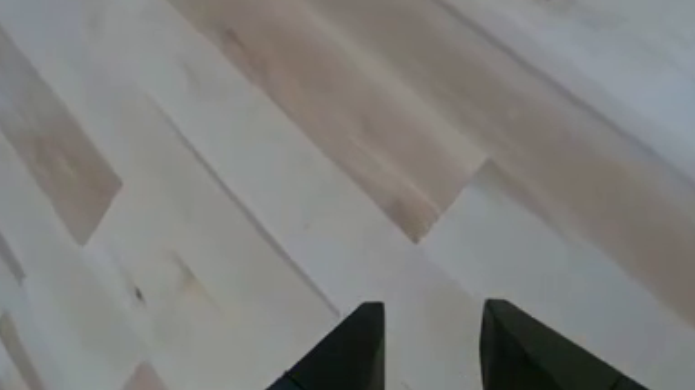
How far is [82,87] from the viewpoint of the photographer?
0.348 metres

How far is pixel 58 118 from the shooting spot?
35.6 cm

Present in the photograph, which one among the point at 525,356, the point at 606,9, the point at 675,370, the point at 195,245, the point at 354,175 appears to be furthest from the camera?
the point at 195,245

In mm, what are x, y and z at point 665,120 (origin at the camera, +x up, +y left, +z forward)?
(25, -105, 192)

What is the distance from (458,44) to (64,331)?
0.261 m

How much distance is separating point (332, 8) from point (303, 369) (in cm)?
21.7

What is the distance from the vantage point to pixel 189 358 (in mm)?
284

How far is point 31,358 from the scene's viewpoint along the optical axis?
34.4cm

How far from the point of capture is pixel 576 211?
0.666 ft

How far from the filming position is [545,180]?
21.0 cm

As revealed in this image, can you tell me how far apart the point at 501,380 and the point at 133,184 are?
0.267 metres

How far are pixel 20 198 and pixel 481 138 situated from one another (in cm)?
28.6

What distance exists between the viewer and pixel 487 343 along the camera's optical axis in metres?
0.098

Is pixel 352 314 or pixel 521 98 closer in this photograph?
pixel 352 314

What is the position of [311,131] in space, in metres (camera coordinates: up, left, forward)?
(0.027, 0.015, 0.264)

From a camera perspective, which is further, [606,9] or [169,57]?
[169,57]

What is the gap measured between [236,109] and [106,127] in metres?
0.093

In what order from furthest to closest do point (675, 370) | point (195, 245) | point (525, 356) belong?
point (195, 245), point (675, 370), point (525, 356)

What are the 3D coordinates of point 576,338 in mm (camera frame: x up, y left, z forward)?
(-49, -79, 197)

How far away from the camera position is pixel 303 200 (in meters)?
0.261

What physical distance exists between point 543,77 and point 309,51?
0.106m

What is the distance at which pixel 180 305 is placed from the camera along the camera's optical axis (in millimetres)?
291

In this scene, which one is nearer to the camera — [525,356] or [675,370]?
[525,356]
